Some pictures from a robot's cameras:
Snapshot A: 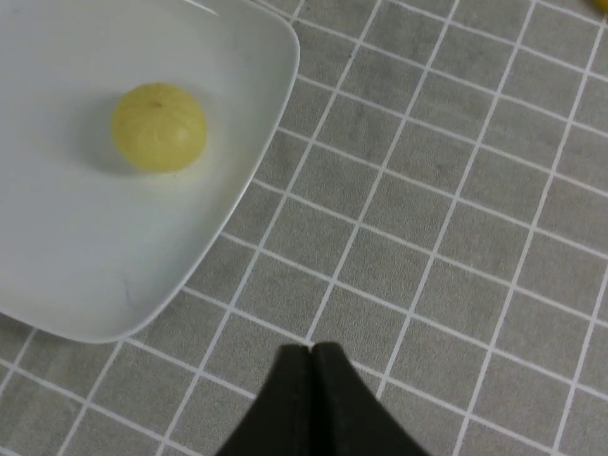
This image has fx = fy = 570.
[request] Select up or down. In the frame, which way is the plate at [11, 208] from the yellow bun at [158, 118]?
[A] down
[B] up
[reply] A
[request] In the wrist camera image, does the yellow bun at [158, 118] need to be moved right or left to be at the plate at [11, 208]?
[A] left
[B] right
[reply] A
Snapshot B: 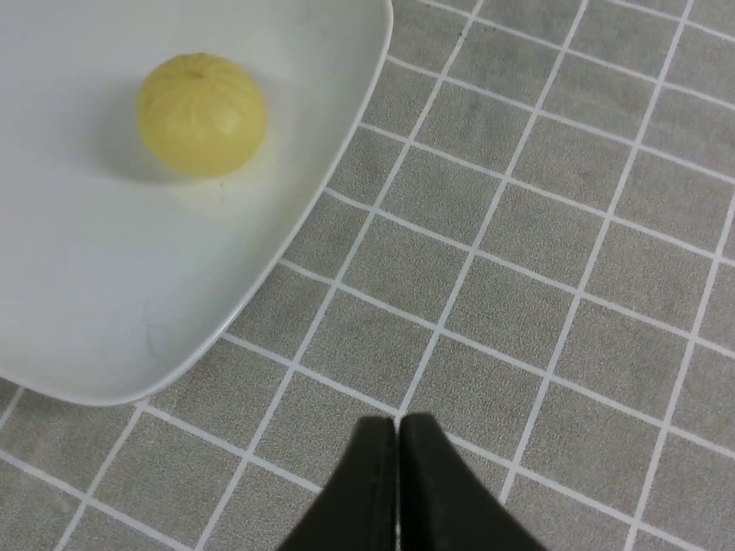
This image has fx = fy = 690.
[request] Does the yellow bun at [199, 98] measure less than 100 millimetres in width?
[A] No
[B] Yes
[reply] B
